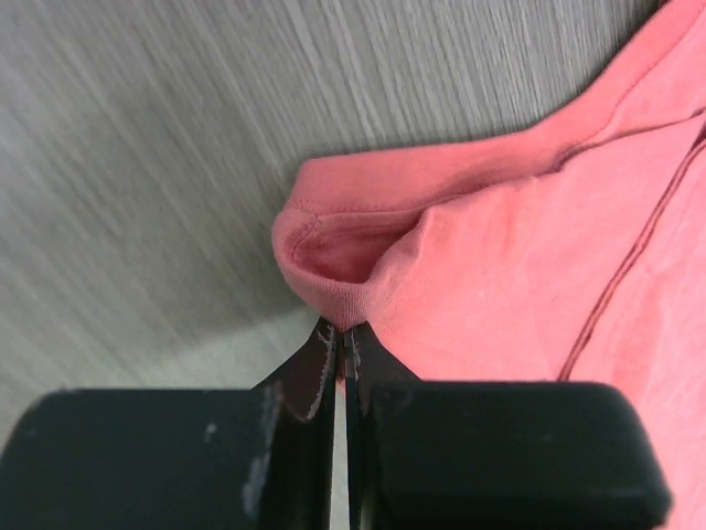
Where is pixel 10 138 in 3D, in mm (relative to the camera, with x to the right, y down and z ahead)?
(-87, -33, 108)

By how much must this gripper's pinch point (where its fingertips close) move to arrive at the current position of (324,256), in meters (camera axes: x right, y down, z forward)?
(-0.007, -0.022, 0.003)

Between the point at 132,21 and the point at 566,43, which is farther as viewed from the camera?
the point at 566,43

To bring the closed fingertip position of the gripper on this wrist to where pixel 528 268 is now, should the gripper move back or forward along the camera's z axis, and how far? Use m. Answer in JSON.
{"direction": "forward", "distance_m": 0.041}

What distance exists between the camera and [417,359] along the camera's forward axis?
182 millimetres

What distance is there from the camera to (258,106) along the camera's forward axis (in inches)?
5.11

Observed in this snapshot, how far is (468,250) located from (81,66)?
0.138m

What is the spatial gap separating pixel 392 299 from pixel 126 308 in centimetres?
8.8

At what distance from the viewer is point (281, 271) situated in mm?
141

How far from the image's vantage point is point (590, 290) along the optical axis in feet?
0.695

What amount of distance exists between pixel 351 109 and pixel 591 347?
0.178m

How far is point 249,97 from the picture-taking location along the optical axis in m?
0.128

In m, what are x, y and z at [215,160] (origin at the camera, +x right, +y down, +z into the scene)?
(-0.042, -0.032, 0.130)

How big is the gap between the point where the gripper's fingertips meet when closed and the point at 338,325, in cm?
1.2

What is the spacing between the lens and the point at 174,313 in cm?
13.9

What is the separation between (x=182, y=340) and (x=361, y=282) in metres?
0.064

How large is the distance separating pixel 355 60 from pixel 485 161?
0.209 ft

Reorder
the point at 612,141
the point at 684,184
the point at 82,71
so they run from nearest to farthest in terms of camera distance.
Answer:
the point at 82,71 < the point at 612,141 < the point at 684,184

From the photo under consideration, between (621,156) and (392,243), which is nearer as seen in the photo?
(392,243)

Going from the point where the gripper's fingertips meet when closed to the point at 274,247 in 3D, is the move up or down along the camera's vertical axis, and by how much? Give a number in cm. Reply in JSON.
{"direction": "up", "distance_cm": 2.5}

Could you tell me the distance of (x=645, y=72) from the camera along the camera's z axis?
182mm

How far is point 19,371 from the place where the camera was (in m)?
0.126

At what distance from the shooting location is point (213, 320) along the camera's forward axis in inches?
5.71

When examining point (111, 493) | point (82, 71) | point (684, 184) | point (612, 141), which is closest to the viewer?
point (111, 493)

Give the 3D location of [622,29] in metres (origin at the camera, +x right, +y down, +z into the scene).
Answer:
(0.111, -0.098, 0.177)

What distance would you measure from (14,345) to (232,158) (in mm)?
83

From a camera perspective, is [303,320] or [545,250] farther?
[545,250]
